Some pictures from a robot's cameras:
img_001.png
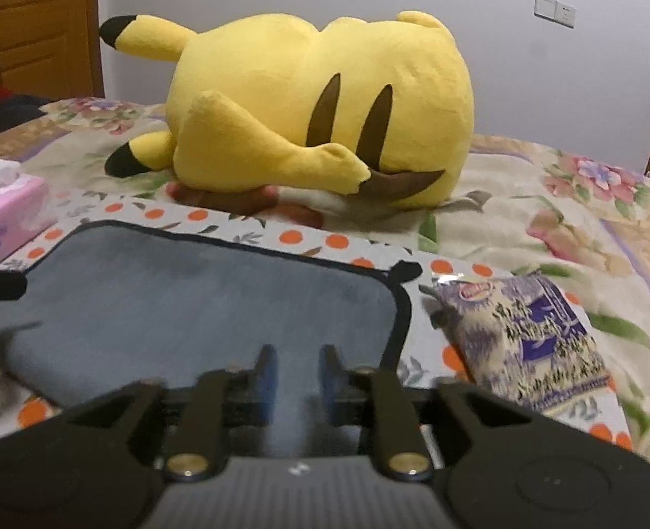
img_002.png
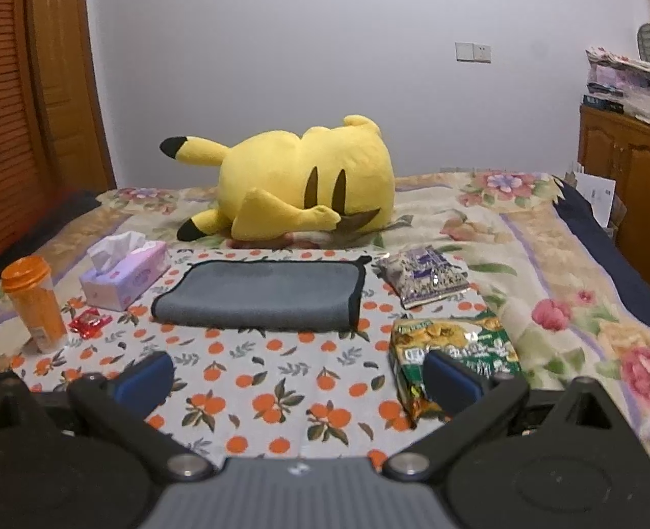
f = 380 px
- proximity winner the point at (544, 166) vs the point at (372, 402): The point at (372, 402)
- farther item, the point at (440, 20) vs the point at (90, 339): The point at (440, 20)
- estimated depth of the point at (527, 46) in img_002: 140 cm
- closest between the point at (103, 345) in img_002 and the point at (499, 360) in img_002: The point at (499, 360) in img_002
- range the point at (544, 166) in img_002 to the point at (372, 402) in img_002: 179 cm
